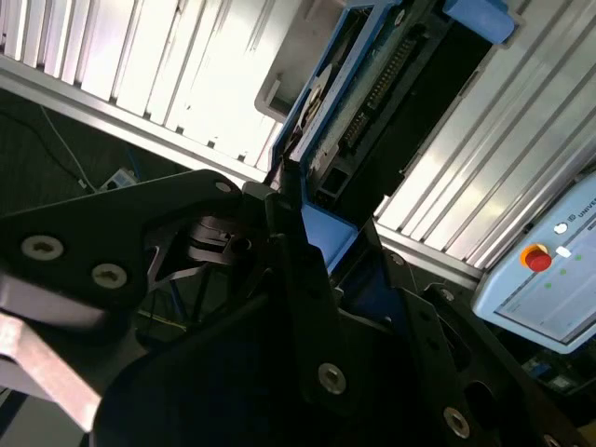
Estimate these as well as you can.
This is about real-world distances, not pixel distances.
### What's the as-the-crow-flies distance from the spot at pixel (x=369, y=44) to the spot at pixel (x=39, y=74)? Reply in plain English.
Straight-line distance, the spot at pixel (x=369, y=44) to the spot at pixel (x=39, y=74): 43.0 cm.

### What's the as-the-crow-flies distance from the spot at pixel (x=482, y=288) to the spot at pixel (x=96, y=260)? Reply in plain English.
Straight-line distance, the spot at pixel (x=482, y=288) to the spot at pixel (x=96, y=260): 57.5 cm.

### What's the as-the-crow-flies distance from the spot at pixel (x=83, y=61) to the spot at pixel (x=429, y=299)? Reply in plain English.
Straight-line distance, the spot at pixel (x=83, y=61) to the spot at pixel (x=429, y=299): 44.4 cm.

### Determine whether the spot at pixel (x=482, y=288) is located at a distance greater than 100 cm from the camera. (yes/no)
No

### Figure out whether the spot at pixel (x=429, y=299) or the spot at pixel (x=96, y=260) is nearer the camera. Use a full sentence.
Between the spot at pixel (x=96, y=260) and the spot at pixel (x=429, y=299), the one more in the foreground is the spot at pixel (x=96, y=260).

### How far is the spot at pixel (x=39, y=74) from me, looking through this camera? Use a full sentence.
The distance from the camera to the spot at pixel (x=39, y=74) comes out to 40.4 cm.

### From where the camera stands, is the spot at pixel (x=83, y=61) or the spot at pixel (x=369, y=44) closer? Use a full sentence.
Looking at the spot at pixel (x=83, y=61) and the spot at pixel (x=369, y=44), the camera sits closer to the spot at pixel (x=369, y=44).

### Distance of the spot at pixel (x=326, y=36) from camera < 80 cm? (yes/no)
Yes

